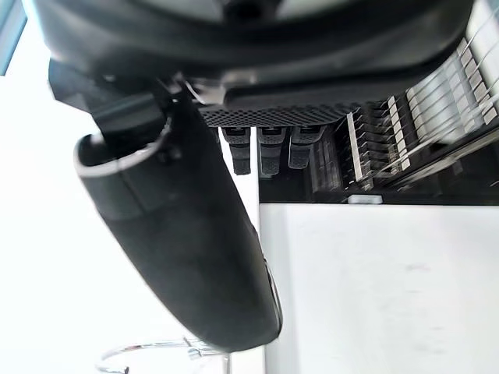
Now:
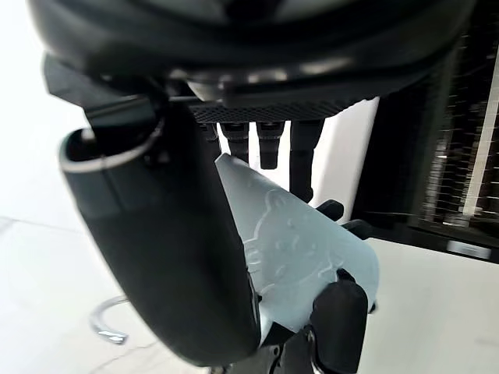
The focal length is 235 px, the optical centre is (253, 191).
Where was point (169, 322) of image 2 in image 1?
on the gripper
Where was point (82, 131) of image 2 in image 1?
on the gripper
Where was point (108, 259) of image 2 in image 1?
on the gripper
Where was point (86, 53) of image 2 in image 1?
on the gripper
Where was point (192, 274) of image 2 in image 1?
on the gripper
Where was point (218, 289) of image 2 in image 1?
on the gripper
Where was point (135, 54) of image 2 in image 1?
on the gripper
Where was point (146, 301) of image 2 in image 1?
on the gripper
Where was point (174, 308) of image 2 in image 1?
on the gripper
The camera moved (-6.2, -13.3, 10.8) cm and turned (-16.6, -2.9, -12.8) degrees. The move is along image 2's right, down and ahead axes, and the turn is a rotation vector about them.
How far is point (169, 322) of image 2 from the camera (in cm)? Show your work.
Same point in image 1: it moves with the camera, so can't triangulate
Estimated depth ~ 7.0 cm
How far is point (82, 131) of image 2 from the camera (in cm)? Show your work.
Same point in image 1: it moves with the camera, so can't triangulate
Estimated depth ~ 5.1 cm
